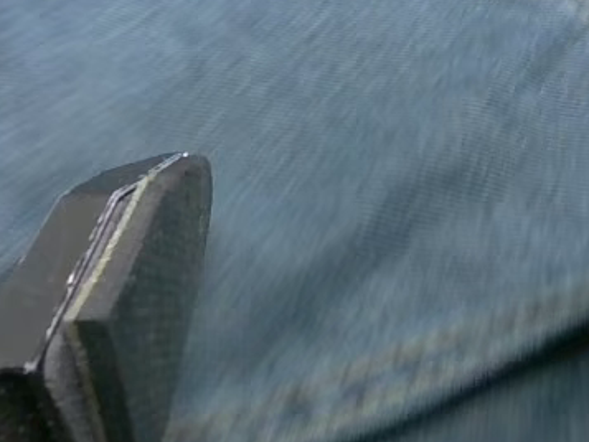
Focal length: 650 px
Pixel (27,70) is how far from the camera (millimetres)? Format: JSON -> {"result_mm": 135}
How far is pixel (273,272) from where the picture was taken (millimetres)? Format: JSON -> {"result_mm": 113}
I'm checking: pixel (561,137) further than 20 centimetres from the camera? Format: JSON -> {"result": false}
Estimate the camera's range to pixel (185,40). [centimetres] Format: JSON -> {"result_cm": 14.2}
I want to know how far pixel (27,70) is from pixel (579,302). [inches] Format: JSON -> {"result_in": 4.5}
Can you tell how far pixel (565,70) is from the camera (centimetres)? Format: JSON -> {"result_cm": 14.3}
